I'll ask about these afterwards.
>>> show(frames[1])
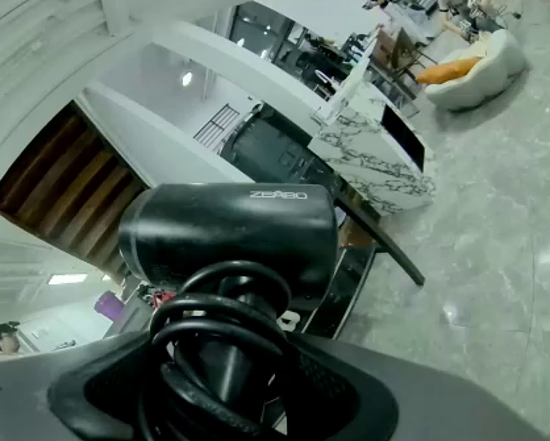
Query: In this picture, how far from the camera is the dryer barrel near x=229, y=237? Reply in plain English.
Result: Looking through the camera, the dryer barrel near x=229, y=237 is about 0.103 m away.
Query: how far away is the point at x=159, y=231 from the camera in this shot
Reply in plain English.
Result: The point at x=159, y=231 lies at roughly 0.097 m from the camera.
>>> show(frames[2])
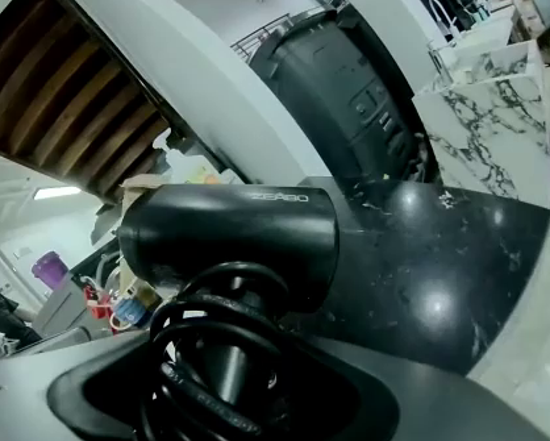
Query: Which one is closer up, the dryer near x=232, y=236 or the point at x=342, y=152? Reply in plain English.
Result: Between the dryer near x=232, y=236 and the point at x=342, y=152, the lens is nearest to the dryer near x=232, y=236.
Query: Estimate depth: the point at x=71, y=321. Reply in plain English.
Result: The depth of the point at x=71, y=321 is 0.500 m.
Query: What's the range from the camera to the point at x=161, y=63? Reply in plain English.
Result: From where the picture was taken, the point at x=161, y=63 is about 0.976 m away.
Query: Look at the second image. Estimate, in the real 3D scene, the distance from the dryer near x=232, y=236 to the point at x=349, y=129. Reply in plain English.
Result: distance from the dryer near x=232, y=236 to the point at x=349, y=129 is roughly 0.946 m
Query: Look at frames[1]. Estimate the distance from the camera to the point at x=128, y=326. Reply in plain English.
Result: As far as I can tell, the point at x=128, y=326 is 0.812 m from the camera.
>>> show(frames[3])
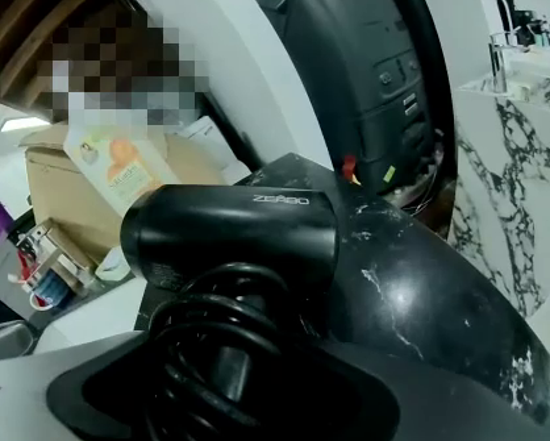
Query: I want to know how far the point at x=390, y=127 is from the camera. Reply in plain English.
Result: Looking through the camera, the point at x=390, y=127 is about 0.709 m away.
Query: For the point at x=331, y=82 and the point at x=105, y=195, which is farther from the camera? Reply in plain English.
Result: As for the point at x=331, y=82 and the point at x=105, y=195, the farther away is the point at x=331, y=82.
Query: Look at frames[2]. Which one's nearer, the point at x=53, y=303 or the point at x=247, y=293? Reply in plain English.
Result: The point at x=53, y=303 and the point at x=247, y=293 differ in depth, and the closer of them is the point at x=247, y=293.
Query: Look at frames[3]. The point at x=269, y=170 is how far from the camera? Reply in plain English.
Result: The camera is separated from the point at x=269, y=170 by 0.344 m.
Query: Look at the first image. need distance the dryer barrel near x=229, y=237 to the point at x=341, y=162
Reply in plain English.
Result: Taking depth into account, the dryer barrel near x=229, y=237 and the point at x=341, y=162 are 1.452 m apart.
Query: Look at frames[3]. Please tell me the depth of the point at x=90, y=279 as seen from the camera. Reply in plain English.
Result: Measured from the camera, the point at x=90, y=279 is 0.293 m away.
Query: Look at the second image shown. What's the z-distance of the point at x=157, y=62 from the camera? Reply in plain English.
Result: The distance between the camera and the point at x=157, y=62 comes out to 1.006 m.
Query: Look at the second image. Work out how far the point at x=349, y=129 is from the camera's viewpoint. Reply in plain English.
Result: The estimated depth of the point at x=349, y=129 from the camera is 0.876 m.
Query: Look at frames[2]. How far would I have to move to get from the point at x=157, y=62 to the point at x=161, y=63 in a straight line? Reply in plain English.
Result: Going straight from the point at x=157, y=62 to the point at x=161, y=63 covers 0.085 m.
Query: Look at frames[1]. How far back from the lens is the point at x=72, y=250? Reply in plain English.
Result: The point at x=72, y=250 sits 1.461 m from the camera.
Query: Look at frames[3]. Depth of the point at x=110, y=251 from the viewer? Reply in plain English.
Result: The point at x=110, y=251 appears at a camera distance of 0.319 m.
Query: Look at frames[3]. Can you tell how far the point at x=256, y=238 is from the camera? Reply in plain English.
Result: The depth of the point at x=256, y=238 is 0.111 m.
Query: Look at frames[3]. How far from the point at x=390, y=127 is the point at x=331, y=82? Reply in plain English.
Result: The 3D distance between the point at x=331, y=82 and the point at x=390, y=127 comes to 0.270 m.
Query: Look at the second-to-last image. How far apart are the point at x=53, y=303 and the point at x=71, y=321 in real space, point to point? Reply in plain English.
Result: The direct distance between the point at x=53, y=303 and the point at x=71, y=321 works out to 0.121 m.
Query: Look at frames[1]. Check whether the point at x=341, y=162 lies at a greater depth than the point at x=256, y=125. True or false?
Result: false
